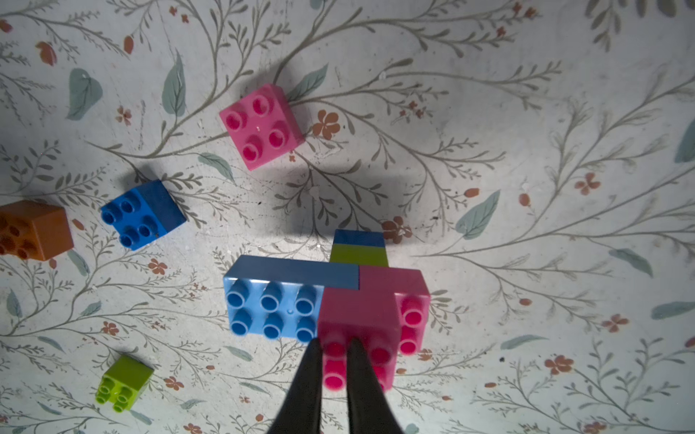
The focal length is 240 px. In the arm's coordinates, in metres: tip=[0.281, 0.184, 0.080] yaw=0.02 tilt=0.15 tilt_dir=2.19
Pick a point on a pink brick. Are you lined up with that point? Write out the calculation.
Pink brick: at (259, 121)
Spot straight below the gripper: (339, 351)
Error right in the image: about -0.047 m
Error up in the image: about 0.079 m
Image right, in the arm's axes = (cos(yaw), sin(yaw)) = (cos(0.02), sin(0.02)) = (1.000, 0.020)
Image up, in the arm's axes = (-sin(yaw), cos(yaw)) = (-0.020, 1.000)
Move = error right * image right + error up * image up = -0.047 * (1.000, 0.020) + 0.079 * (-0.020, 1.000) = (-0.049, 0.078) m
Target = tip + move = (0.281, 0.184) + (-0.049, 0.078) = (0.232, 0.262) m
Distance to move = sqrt((-0.049)^2 + 0.078^2) = 0.092 m
Lined up (within 0.02 m)? 0.092 >= 0.02, so no
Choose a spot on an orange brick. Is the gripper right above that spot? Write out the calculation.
Orange brick: at (49, 234)
Spot straight below the gripper: (339, 351)
Error right in the image: about -0.209 m
Error up in the image: about 0.009 m
Image right, in the arm's axes = (cos(yaw), sin(yaw)) = (cos(0.02), sin(0.02)) = (1.000, 0.020)
Image up, in the arm's axes = (-sin(yaw), cos(yaw)) = (-0.020, 1.000)
Move = error right * image right + error up * image up = -0.209 * (1.000, 0.020) + 0.009 * (-0.020, 1.000) = (-0.209, 0.005) m
Target = tip + move = (0.281, 0.184) + (-0.209, 0.005) = (0.072, 0.189) m
Distance to move = sqrt((-0.209)^2 + 0.005^2) = 0.209 m
Lined up (within 0.02 m)? 0.209 >= 0.02, so no
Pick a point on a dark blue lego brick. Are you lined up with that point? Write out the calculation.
Dark blue lego brick: at (143, 214)
Spot straight below the gripper: (339, 351)
Error right in the image: about -0.126 m
Error up in the image: about 0.029 m
Image right, in the arm's axes = (cos(yaw), sin(yaw)) = (cos(0.02), sin(0.02)) = (1.000, 0.020)
Image up, in the arm's axes = (-sin(yaw), cos(yaw)) = (-0.020, 1.000)
Move = error right * image right + error up * image up = -0.126 * (1.000, 0.020) + 0.029 * (-0.020, 1.000) = (-0.127, 0.026) m
Target = tip + move = (0.281, 0.184) + (-0.127, 0.026) = (0.154, 0.210) m
Distance to move = sqrt((-0.127)^2 + 0.026^2) = 0.130 m
Lined up (within 0.02 m)? 0.130 >= 0.02, so no
